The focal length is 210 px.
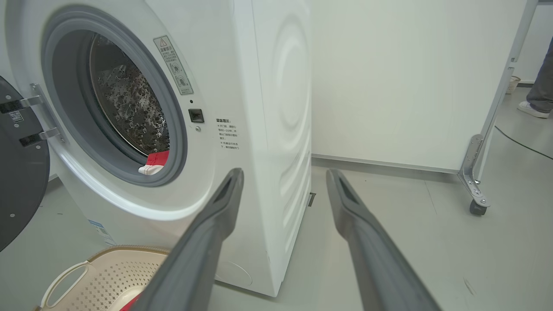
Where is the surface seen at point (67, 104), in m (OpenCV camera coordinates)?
(-0.429, -0.127, 0.429)

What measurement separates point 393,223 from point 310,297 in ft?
1.280

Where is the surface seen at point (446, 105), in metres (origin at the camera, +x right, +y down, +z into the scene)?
(0.576, -0.205, 0.697)

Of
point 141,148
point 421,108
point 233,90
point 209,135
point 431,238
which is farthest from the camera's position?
point 421,108

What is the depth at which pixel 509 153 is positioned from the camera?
3.334 ft

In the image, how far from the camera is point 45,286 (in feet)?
1.906

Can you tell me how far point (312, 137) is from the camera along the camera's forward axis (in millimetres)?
924

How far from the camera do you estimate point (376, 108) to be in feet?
2.548

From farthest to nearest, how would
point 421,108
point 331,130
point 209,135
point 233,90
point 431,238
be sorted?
point 331,130 > point 421,108 > point 431,238 > point 209,135 > point 233,90

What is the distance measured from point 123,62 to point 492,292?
1.059 m

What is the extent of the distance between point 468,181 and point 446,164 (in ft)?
0.313

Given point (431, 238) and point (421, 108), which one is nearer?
point (431, 238)

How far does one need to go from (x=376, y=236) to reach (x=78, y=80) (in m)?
0.614

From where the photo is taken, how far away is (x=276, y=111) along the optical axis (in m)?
0.377

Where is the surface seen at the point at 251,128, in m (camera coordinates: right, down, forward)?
(-0.032, -0.053, 0.290)

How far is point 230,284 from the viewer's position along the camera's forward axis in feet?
1.766

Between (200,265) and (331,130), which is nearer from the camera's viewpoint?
(200,265)

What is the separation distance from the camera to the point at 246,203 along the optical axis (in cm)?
35.8

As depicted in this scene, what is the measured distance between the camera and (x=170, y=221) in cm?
45.8

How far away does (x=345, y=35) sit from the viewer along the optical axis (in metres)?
0.695

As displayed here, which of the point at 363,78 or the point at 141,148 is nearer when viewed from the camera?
the point at 141,148

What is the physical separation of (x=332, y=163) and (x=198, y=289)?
1044mm

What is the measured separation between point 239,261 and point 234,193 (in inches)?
16.62
